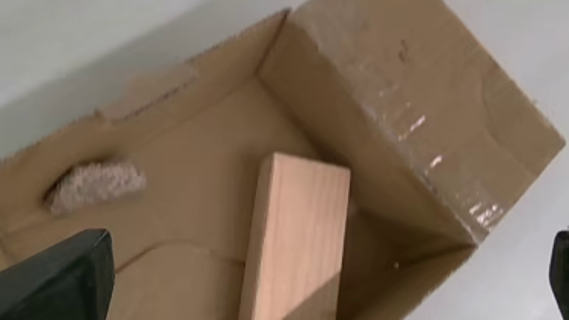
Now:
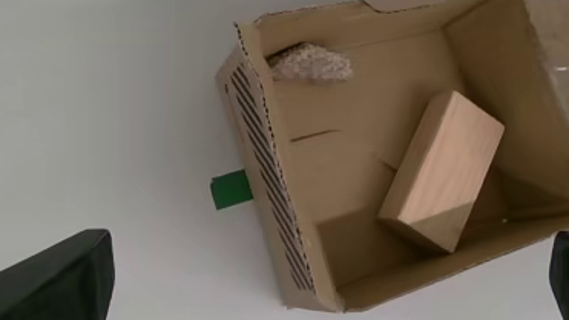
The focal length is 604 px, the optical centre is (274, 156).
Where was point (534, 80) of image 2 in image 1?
[354, 114]
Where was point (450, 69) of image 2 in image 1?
[277, 119]
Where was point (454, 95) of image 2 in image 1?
[276, 158]
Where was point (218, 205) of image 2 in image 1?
out of view
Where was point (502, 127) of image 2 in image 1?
[347, 172]
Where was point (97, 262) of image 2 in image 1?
on the gripper
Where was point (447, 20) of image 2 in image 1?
[250, 69]
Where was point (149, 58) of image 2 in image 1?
out of view
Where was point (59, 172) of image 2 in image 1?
out of view
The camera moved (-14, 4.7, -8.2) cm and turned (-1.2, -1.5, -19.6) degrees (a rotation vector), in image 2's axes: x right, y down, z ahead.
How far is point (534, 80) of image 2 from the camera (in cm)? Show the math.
Match in image 1: (354, 114)
Lens distortion: small
Corrected for the turn = (354, 114) rotated by (1.2, 1.5, 19.6) degrees = (382, 133)
Shift in x = 382 - 534 = -152 px
Pixels from centre = 382 - 274 = 108 px
Depth = (focal length · move right - pixels from centre · move ahead) / shift = (604 · (-14) - 108 · (-8.2)) / (-152) = (-8456 - (-885.6)) / (-152) = -7570.4 / (-152) = 49.8 cm
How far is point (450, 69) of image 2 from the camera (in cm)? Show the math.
Match in image 1: (277, 119)
Lens distortion: small
Corrected for the turn = (277, 119) rotated by (1.2, 1.5, 19.6) degrees = (307, 112)
Shift in x = 307 - 450 = -143 px
Pixels from centre = 307 - 274 = 33 px
Depth = (focal length · move right - pixels from centre · move ahead) / shift = (604 · (-14) - 33 · (-8.2)) / (-143) = (-8456 - (-270.6)) / (-143) = -8185.4 / (-143) = 57.2 cm
